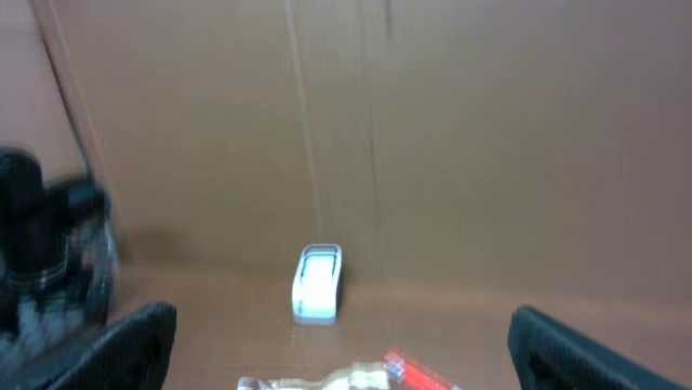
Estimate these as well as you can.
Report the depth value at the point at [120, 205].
approximately 104.6 centimetres
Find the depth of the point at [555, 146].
approximately 61.1 centimetres
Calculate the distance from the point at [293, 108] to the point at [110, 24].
approximately 52.1 centimetres
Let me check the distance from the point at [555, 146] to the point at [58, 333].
approximately 98.1 centimetres
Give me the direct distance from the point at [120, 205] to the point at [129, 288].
approximately 27.4 centimetres
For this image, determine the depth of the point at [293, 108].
approximately 75.2 centimetres
